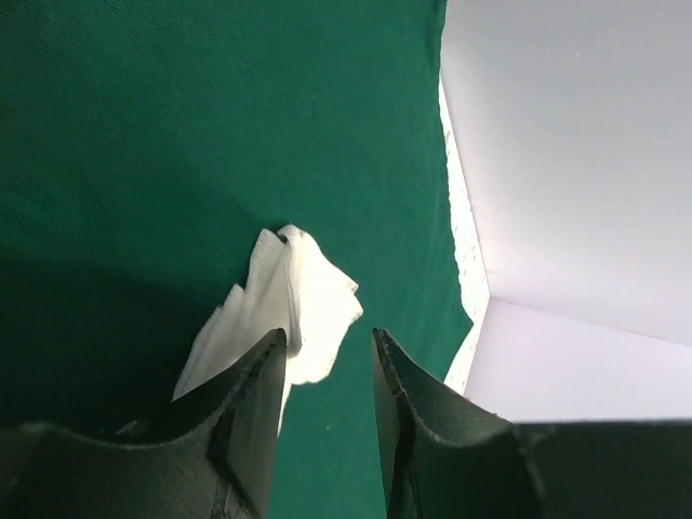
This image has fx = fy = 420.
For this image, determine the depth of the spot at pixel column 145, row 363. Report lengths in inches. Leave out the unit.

4.4

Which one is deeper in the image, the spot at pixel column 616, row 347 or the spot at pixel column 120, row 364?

spot at pixel column 616, row 347

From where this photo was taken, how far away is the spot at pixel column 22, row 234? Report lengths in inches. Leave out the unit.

3.1

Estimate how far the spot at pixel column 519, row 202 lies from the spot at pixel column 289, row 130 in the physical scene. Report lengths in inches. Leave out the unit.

14.8

